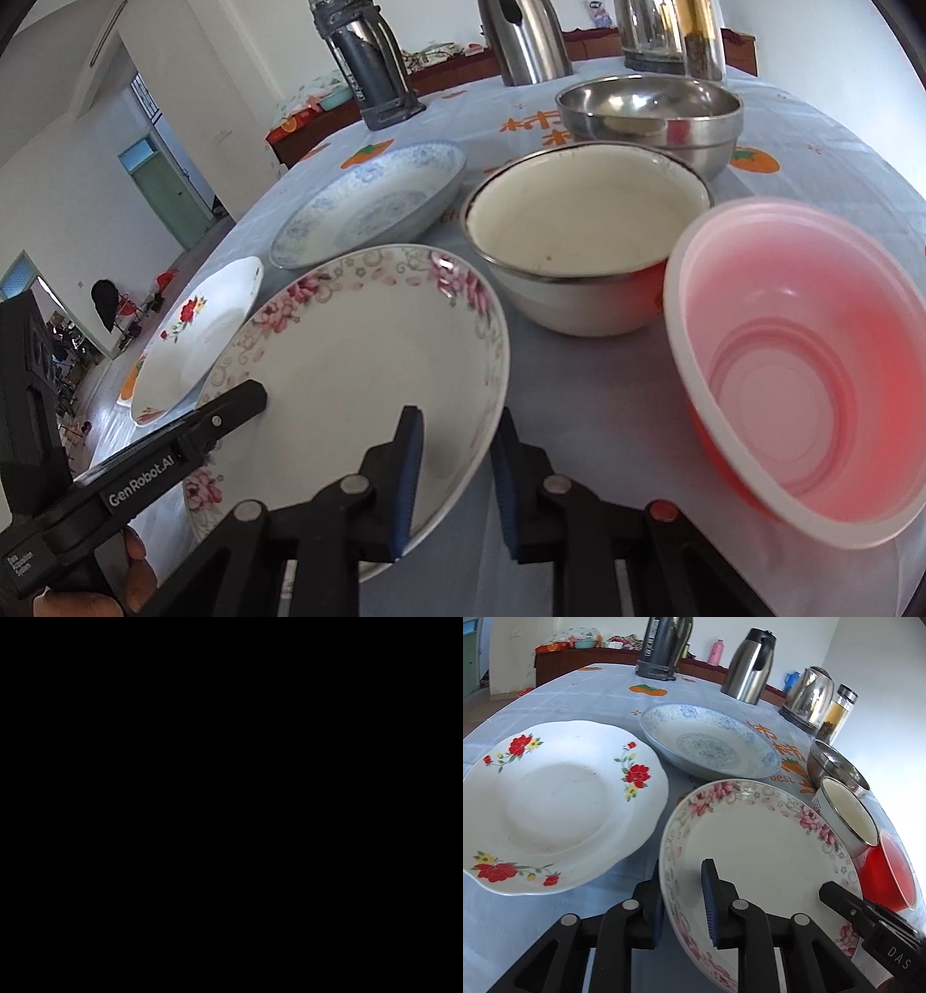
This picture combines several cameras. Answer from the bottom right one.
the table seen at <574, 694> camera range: 30.4 cm
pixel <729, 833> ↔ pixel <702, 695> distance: 44.4 cm
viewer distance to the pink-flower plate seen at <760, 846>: 15.8 cm
